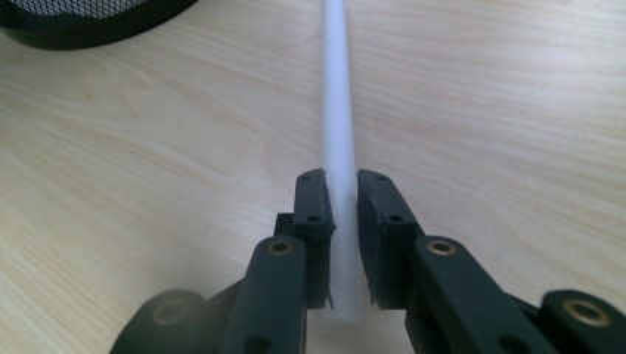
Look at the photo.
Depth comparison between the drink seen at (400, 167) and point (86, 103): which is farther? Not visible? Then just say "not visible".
not visible
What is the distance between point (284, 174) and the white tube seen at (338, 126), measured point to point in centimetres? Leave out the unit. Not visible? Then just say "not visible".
3.5
